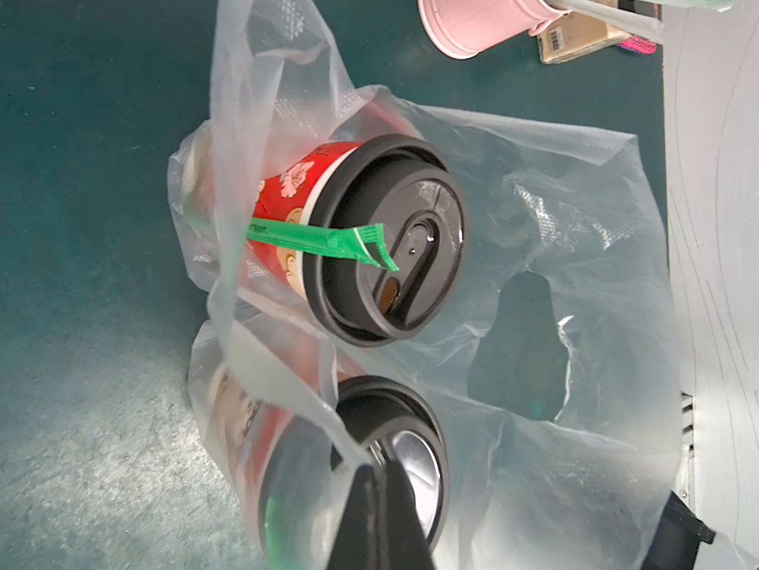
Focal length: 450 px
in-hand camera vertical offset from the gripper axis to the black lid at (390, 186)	2.9 centimetres up
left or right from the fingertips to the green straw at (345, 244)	left
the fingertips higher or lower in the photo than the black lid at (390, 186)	lower
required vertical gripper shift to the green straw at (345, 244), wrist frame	1.9 centimetres up
